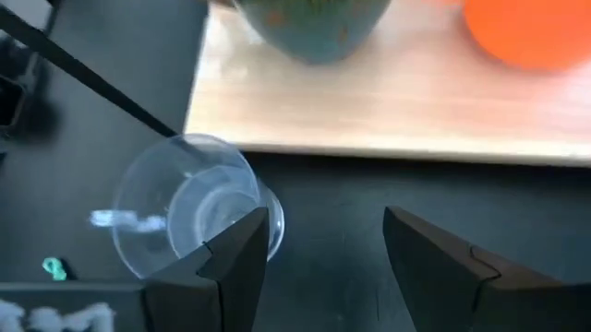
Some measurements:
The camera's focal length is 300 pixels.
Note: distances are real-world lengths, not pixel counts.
Question: Please give distance of the spot at pixel (186,99) from the spot at pixel (570,224).
Answer: 29.4 centimeters

Question: Say the depth of the spot at pixel (264,165).
Answer: 22.9 centimeters

Question: Looking at this photo, what's the depth of the spot at pixel (570,224)?
Answer: 19.0 centimeters

Question: The spot at pixel (186,99): how much farther than the spot at pixel (247,112)?
Answer: 6.0 centimeters

Question: What distance separates the spot at pixel (456,38) from the camera?
Answer: 19.2 centimeters

